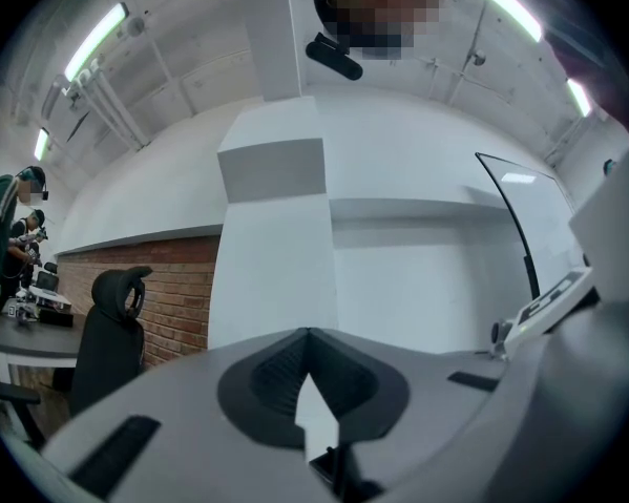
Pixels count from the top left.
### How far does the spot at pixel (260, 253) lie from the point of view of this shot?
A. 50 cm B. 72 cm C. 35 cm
A. 50 cm

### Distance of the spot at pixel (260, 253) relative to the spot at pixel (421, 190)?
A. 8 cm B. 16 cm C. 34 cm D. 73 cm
D. 73 cm

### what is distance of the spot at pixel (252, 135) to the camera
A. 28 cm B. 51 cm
B. 51 cm

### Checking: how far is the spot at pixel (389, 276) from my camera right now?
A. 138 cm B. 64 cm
B. 64 cm

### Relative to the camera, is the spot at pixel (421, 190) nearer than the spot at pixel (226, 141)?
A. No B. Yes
A. No

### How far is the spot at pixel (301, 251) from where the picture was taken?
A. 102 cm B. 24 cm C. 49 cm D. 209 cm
C. 49 cm

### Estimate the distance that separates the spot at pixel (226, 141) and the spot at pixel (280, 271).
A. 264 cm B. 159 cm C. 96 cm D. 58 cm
D. 58 cm

